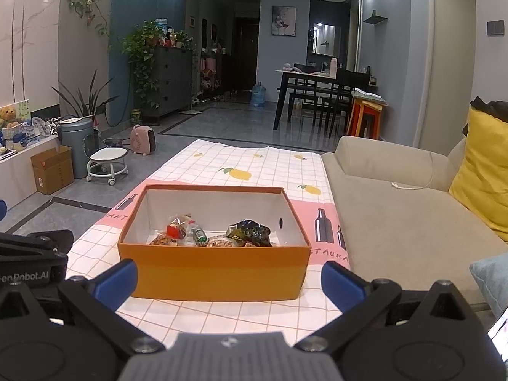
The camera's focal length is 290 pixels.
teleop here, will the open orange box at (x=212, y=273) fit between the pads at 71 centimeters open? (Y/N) Y
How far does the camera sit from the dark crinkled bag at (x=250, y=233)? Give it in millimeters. Roughly 519 millimeters
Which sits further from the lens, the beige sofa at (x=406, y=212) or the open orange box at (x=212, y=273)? The beige sofa
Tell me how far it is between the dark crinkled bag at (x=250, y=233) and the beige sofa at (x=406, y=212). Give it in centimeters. Roughly 56.7 centimeters
